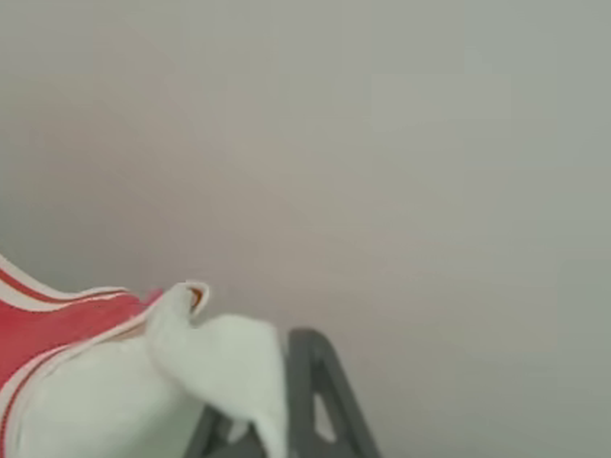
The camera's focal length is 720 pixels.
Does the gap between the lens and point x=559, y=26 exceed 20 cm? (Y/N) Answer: Y
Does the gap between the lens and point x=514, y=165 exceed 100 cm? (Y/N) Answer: N
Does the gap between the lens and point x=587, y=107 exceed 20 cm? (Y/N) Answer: Y
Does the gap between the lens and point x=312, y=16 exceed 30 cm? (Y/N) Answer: Y
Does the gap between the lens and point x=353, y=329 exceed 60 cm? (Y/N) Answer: N
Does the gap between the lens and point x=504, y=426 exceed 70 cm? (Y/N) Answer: N
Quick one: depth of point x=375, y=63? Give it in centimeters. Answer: The camera's distance to point x=375, y=63 comes out to 39.8 cm.
